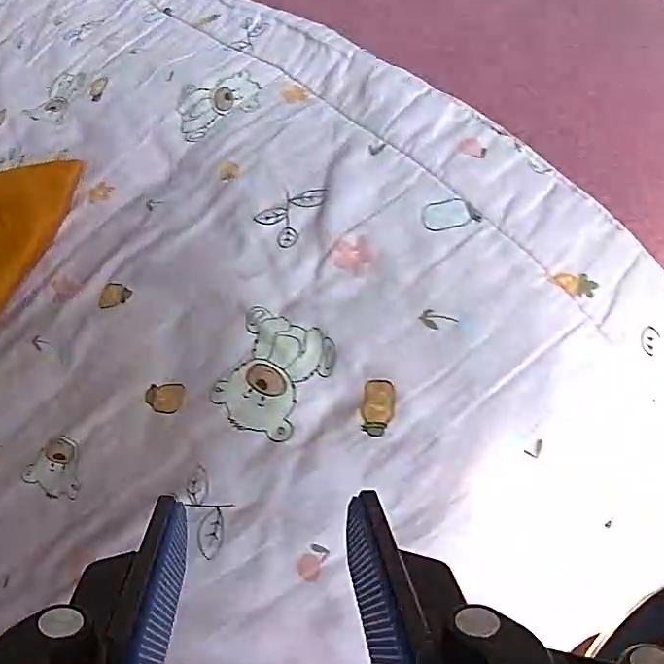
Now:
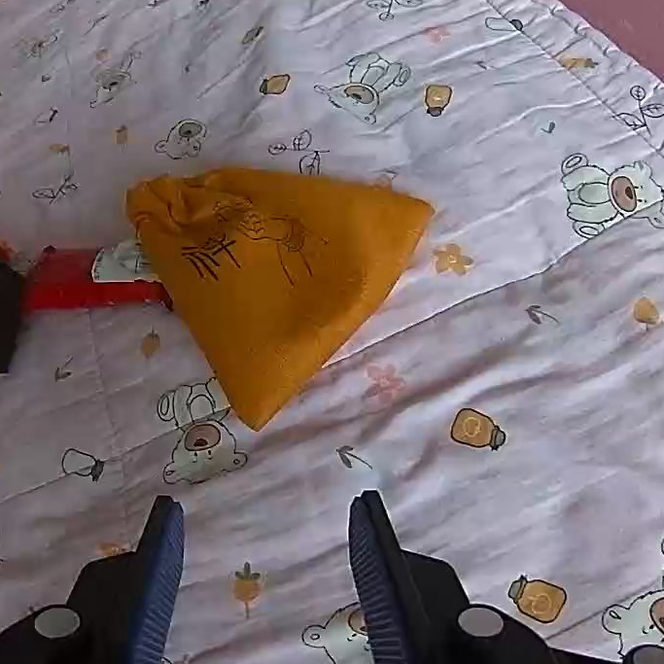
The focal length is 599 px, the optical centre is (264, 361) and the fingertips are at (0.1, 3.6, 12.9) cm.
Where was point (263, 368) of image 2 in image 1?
out of view
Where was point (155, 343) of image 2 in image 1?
out of view
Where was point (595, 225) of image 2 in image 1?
[200, 129]
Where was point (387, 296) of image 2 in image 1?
[57, 231]
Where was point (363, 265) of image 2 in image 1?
[32, 214]
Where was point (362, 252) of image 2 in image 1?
[30, 205]
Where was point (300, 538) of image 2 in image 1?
[15, 409]
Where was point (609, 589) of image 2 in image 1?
[211, 371]
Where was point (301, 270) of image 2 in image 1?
[1, 234]
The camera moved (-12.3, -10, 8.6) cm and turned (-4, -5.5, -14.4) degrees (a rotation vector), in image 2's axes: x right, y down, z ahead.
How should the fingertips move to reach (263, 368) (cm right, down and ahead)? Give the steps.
Same point in image 1: out of view, so can't triangulate
Depth ≈ 24.9 cm
Right of the camera = (x - centre x) * depth / focal length = (263 - 264) * 24.9 / 599 = 0.0 cm
Down from the camera = (y - centre y) * depth / focal length = (368 - 361) * 24.9 / 599 = 0.3 cm
Offset = (right, down, depth) - fingertips = (0.0, 0.3, 24.9) - (0.1, 3.6, 12.9) = (-0.1, -3.3, 12.0) cm
Between the fingers? no
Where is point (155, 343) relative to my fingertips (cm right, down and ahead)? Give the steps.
Same point in image 1: out of view, so can't triangulate
Depth ≈ 30.8 cm
Right of the camera = (x - centre x) * depth / focal length = (155 - 264) * 30.8 / 599 = -5.6 cm
Down from the camera = (y - centre y) * depth / focal length = (343 - 361) * 30.8 / 599 = -0.9 cm
Offset = (right, down, depth) - fingertips = (-5.6, -0.9, 30.8) - (0.1, 3.6, 12.9) = (-5.7, -4.5, 17.9) cm
Between the fingers? no
